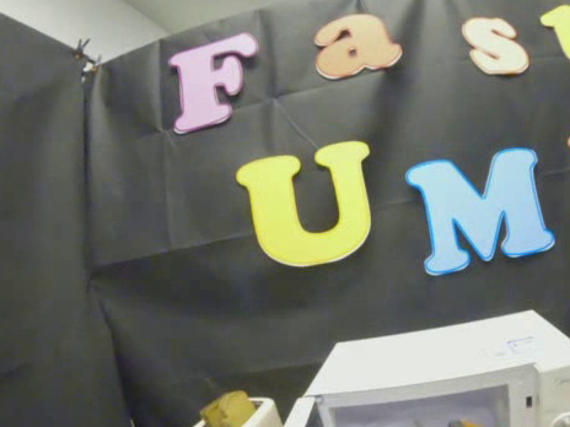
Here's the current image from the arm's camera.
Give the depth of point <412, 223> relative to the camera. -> About 0.963 m.
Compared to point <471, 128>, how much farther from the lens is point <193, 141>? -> About 0.162 m.
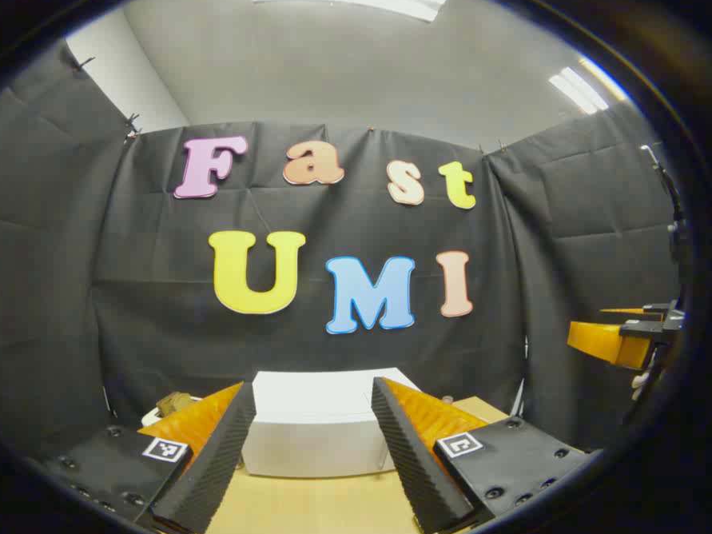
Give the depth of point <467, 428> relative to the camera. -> About 0.083 m.
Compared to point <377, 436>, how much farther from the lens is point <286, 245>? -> About 0.473 m.
